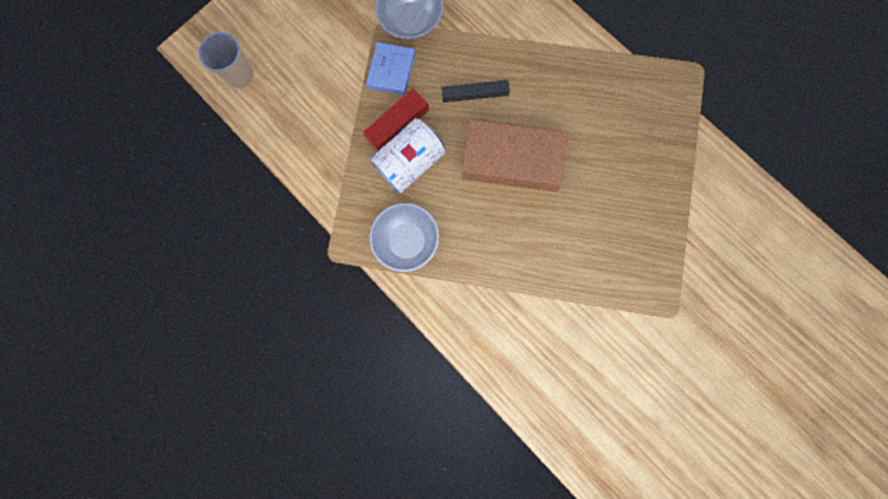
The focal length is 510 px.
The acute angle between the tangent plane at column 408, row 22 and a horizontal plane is 0 deg.
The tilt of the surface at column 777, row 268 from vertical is 90 deg.
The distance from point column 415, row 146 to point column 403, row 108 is 9.6 centimetres.
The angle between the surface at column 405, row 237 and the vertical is 90 deg.
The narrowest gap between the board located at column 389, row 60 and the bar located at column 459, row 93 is 6.2 centimetres.
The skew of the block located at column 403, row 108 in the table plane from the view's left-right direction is 43 deg.
